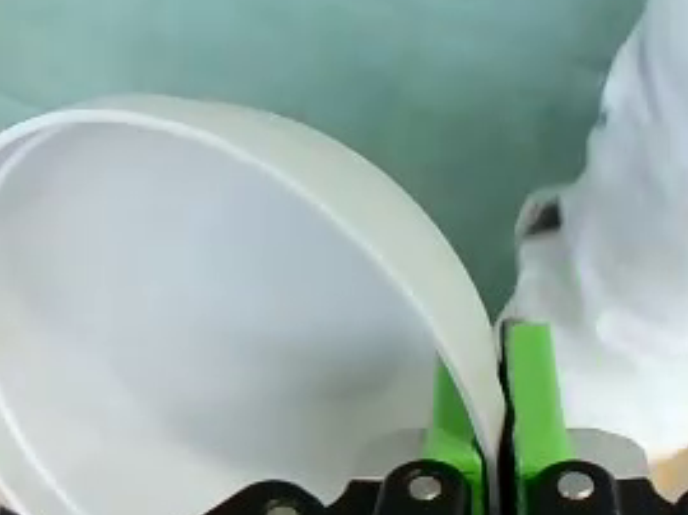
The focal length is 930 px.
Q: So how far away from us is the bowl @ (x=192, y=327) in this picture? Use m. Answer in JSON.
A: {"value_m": 0.181}
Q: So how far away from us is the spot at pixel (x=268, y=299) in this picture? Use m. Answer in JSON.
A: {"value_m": 0.172}
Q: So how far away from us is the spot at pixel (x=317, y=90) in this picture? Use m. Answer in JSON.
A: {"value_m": 0.389}
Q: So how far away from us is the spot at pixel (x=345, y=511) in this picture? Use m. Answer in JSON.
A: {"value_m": 0.110}
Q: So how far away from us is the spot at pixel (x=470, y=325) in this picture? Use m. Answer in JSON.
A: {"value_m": 0.130}
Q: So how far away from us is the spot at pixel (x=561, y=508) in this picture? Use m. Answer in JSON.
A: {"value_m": 0.104}
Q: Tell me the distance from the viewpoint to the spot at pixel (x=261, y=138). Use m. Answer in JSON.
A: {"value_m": 0.133}
